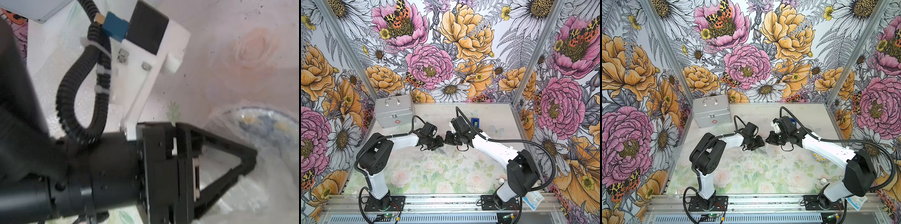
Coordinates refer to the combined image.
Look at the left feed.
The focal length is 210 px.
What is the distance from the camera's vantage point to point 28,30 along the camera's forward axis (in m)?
0.555

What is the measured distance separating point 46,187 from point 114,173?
0.043 meters

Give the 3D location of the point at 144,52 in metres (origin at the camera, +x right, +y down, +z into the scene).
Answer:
(-0.002, -0.035, 0.148)

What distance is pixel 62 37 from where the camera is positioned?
45.6 centimetres

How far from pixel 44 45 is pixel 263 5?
17.69 inches

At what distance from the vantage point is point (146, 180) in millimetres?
134

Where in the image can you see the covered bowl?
(276, 134)

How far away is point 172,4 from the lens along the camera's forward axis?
282 mm

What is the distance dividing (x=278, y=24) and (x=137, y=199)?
19.4 cm

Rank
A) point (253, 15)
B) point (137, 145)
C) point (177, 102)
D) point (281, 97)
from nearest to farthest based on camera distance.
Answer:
1. point (137, 145)
2. point (281, 97)
3. point (253, 15)
4. point (177, 102)

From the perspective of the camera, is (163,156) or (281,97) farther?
(281,97)

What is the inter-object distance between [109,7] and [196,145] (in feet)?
0.941

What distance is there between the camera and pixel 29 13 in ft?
1.498

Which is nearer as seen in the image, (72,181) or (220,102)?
(72,181)

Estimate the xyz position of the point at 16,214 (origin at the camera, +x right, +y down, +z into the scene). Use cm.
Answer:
(-8.3, 6.1, 13.8)

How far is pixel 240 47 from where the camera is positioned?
220 mm

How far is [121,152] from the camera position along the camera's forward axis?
0.504ft

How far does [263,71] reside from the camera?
0.203m
